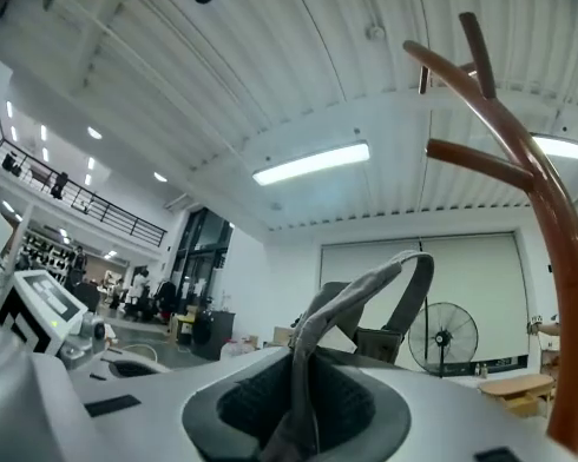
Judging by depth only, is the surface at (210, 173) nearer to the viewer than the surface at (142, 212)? yep
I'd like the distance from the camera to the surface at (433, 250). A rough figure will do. 3.0 metres
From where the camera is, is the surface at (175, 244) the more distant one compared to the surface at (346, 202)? yep
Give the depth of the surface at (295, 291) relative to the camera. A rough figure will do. 4.1 metres
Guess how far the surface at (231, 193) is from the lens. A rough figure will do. 3.6 metres
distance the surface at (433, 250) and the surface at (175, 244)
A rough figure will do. 8.7 metres
